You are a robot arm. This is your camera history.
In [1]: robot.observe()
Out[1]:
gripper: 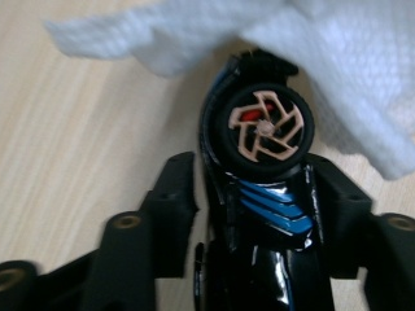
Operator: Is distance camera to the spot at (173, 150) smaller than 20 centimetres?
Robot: yes
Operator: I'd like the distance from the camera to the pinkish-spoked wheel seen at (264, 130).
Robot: 8.2 centimetres
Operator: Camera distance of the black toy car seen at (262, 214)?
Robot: 8.0 centimetres
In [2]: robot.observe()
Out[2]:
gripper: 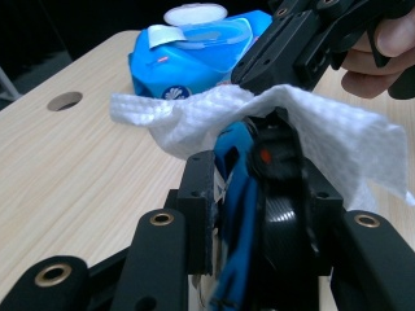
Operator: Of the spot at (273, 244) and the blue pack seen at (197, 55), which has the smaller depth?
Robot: the spot at (273, 244)
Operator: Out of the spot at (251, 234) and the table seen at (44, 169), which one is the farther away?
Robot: the table seen at (44, 169)
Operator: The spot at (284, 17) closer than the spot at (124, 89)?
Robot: yes
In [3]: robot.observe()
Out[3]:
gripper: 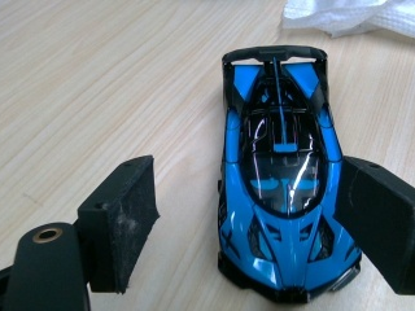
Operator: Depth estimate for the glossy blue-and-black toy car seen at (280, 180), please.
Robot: 13.8 centimetres
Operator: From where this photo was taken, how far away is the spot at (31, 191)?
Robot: 18.4 centimetres
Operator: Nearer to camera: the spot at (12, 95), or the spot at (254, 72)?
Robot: the spot at (254, 72)
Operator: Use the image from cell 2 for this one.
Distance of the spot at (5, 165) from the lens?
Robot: 32.4 centimetres
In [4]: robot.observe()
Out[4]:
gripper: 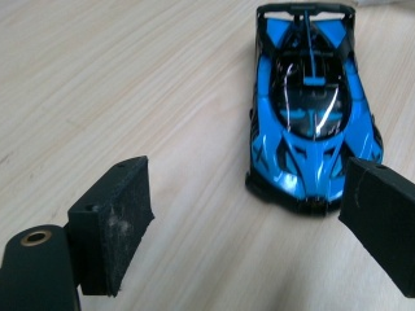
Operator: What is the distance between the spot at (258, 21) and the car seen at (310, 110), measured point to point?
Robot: 8.8 centimetres
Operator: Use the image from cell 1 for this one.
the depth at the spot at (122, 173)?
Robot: 13.8 centimetres
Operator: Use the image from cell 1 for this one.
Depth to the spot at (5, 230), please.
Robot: 14.3 centimetres
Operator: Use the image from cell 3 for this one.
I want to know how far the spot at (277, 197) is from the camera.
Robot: 13.4 centimetres
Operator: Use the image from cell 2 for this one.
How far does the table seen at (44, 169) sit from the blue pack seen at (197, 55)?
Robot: 20.7 centimetres
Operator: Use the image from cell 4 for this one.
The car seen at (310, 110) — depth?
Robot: 15.0 centimetres
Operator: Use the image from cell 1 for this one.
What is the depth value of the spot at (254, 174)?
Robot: 8.2 centimetres
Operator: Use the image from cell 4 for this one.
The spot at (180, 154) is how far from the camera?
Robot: 17.4 centimetres
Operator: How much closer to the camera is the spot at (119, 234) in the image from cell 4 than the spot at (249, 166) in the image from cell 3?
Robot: 6.9 centimetres
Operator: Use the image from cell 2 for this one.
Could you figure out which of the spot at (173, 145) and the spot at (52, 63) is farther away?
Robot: the spot at (52, 63)
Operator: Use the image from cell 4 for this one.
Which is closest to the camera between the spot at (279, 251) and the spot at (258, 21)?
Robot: the spot at (279, 251)
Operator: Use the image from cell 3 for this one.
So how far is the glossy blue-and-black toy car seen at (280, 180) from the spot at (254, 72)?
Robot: 7.9 centimetres
